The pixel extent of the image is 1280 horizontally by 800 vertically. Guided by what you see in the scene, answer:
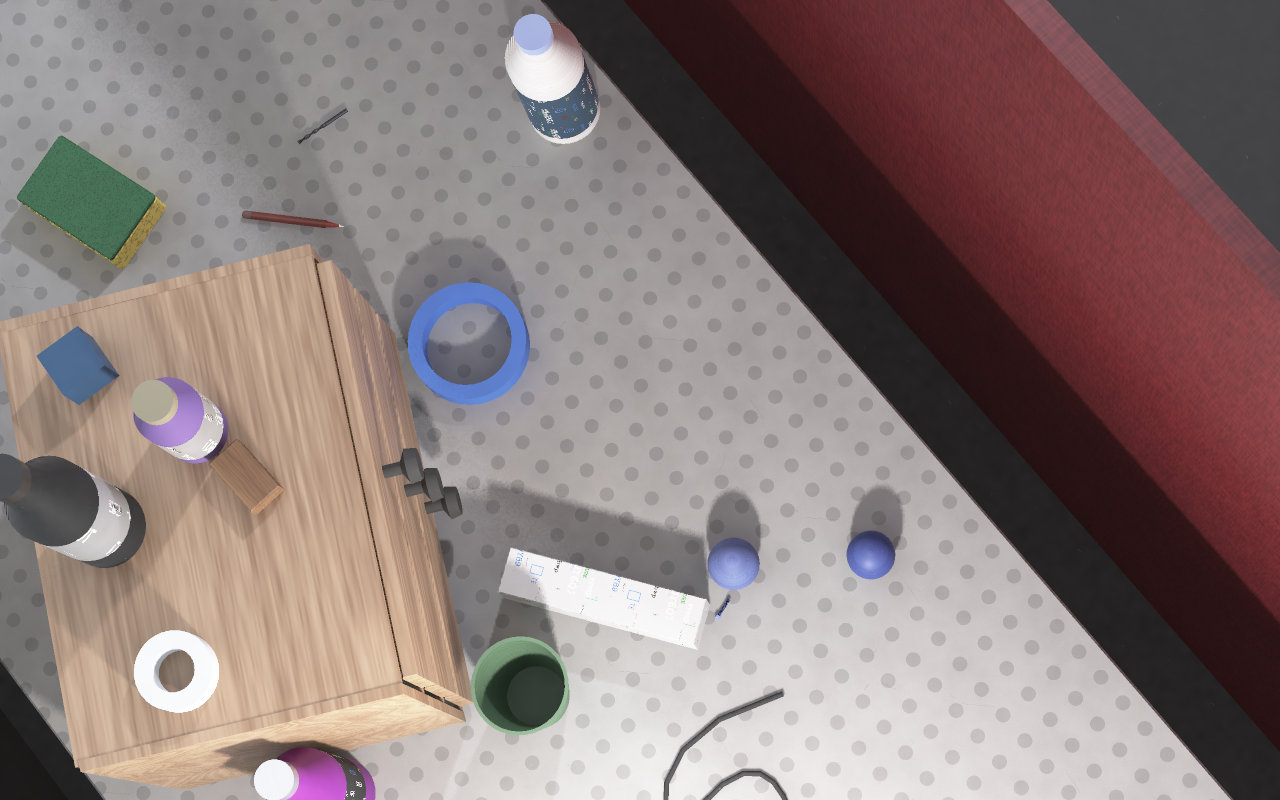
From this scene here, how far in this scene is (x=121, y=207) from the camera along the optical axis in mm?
2223

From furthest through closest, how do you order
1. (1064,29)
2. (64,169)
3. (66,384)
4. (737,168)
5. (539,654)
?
(737,168), (64,169), (539,654), (66,384), (1064,29)

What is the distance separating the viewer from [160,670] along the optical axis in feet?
6.232

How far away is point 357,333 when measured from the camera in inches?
78.77

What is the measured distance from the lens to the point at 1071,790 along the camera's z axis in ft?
6.852

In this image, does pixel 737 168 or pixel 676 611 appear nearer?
pixel 676 611

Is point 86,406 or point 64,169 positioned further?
point 64,169

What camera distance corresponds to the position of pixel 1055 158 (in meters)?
1.773

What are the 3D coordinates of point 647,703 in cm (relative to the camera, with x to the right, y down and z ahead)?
(0.6, 24.9, 213.5)

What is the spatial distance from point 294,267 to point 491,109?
36.0 centimetres

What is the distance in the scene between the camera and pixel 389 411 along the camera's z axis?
6.781 feet

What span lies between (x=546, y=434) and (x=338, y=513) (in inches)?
12.50

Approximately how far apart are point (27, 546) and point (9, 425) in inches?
4.22

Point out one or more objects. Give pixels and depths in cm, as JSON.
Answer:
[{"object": "sponge", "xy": [91, 202], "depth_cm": 222.7}, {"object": "block", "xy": [246, 476], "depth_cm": 190.4}]

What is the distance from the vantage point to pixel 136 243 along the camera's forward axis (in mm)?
2243

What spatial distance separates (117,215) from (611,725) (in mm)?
605

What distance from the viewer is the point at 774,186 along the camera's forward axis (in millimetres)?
2850

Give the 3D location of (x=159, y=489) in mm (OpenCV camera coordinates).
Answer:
(-356, 66, 1926)
